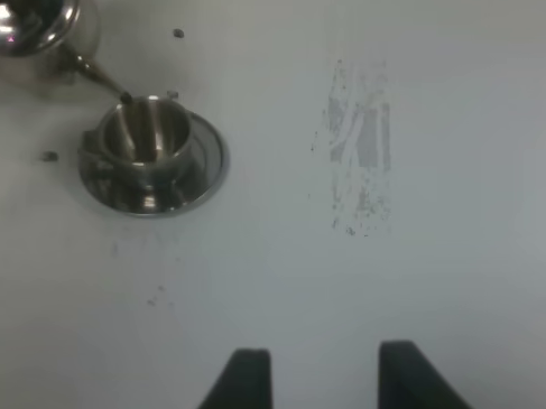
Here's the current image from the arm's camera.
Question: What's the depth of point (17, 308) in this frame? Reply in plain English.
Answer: From the lens, point (17, 308) is about 15.5 inches away.

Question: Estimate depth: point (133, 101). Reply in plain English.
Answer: Seen from the camera, point (133, 101) lies at a depth of 17.3 inches.

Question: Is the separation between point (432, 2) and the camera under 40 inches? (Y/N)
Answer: Y

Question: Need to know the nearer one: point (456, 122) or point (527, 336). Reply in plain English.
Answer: Of point (456, 122) and point (527, 336), the shallower in depth is point (527, 336).

